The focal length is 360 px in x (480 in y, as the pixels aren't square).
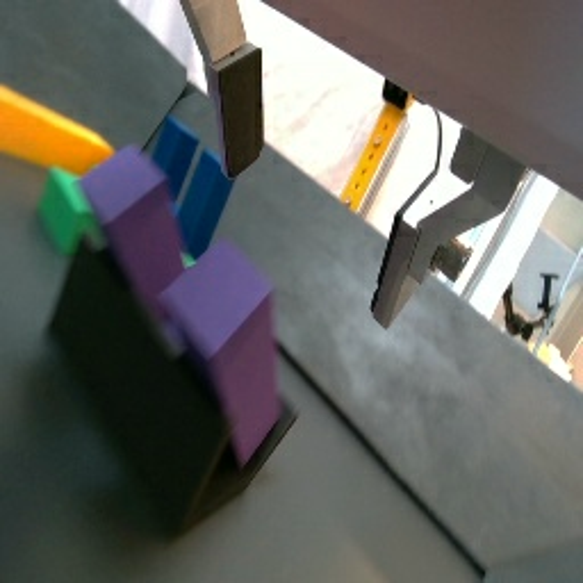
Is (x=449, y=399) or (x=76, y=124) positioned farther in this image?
(x=76, y=124)

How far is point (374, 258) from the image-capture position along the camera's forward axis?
460 millimetres

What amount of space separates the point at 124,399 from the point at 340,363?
0.256m

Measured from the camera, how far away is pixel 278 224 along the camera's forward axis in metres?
0.483

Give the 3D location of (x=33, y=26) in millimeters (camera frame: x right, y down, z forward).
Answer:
(-291, -232, 409)

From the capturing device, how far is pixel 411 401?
367mm

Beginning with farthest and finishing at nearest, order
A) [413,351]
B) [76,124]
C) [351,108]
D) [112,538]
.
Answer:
[351,108]
[76,124]
[413,351]
[112,538]

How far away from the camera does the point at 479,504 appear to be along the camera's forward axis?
0.322 m

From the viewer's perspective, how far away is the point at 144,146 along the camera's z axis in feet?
1.797

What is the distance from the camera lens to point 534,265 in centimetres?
239.6

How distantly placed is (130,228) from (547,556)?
1.198 ft

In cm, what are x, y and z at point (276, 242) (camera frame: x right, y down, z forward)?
(-1.0, -5.0, 46.7)

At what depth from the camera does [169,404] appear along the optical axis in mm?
156

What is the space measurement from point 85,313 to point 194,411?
0.081m

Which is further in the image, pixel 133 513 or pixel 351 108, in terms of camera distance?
pixel 351 108

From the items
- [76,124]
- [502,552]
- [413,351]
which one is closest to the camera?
[502,552]

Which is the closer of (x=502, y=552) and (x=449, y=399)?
(x=502, y=552)

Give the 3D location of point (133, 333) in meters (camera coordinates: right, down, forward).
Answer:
(-0.072, 0.014, 0.168)

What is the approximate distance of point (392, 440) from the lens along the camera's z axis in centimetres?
34.7

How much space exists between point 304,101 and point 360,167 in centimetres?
18.7

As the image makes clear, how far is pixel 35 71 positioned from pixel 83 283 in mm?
341

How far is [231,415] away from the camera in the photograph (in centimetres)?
15.1

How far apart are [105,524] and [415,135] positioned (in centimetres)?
54.9
